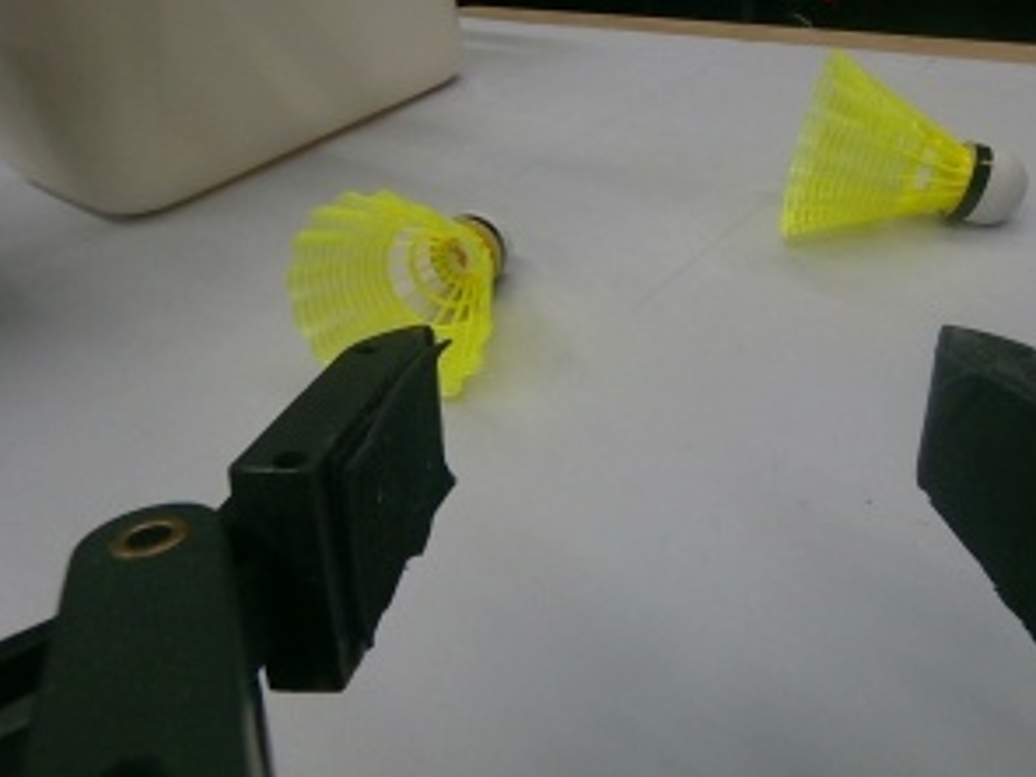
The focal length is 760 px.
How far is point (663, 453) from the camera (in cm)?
20.0
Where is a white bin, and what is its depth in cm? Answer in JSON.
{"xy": [152, 61], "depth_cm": 33.4}
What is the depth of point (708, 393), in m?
0.217
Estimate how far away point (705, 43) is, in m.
0.493
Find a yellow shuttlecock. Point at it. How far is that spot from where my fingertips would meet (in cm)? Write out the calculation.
Where the fingertips would meet: pixel (681, 401), depth: about 11.2 cm
Yellow shuttlecock: pixel (397, 264), depth: about 24.0 cm
Ahead = object depth - fingertip depth = 24.0 - 11.2 = 12.8 cm
Right of the fingertips: about -8.0 cm
Down from the fingertips: about -3.6 cm
Distance = sqrt(ahead^2 + right^2 + down^2) = sqrt(12.8^2 + (-8.0)^2 + (-3.6)^2) = 15.5 cm
